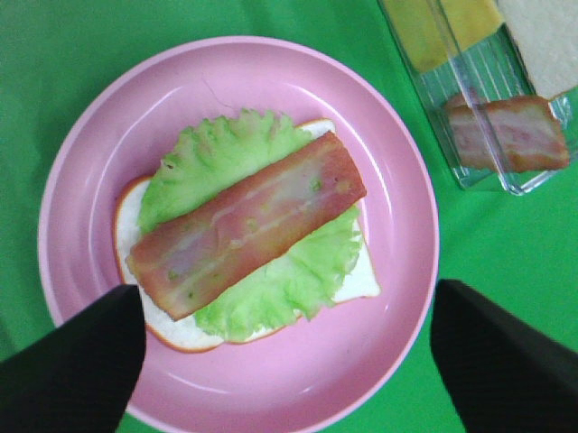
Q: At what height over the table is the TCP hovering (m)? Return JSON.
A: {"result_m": 0.133}
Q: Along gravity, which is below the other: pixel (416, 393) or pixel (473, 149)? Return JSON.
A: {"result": "pixel (416, 393)"}
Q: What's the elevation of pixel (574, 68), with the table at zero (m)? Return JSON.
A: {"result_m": 0.034}
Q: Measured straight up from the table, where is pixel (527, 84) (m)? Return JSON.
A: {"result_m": 0.000}
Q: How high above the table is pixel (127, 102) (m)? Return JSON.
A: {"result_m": 0.023}
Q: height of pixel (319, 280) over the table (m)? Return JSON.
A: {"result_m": 0.026}
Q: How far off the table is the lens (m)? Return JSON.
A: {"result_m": 0.248}
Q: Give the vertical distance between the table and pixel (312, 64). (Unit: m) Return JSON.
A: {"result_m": 0.030}
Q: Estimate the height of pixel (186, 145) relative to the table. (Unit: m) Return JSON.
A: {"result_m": 0.026}
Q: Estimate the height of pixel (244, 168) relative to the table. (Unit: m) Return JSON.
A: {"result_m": 0.027}
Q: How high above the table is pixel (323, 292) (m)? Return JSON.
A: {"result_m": 0.025}
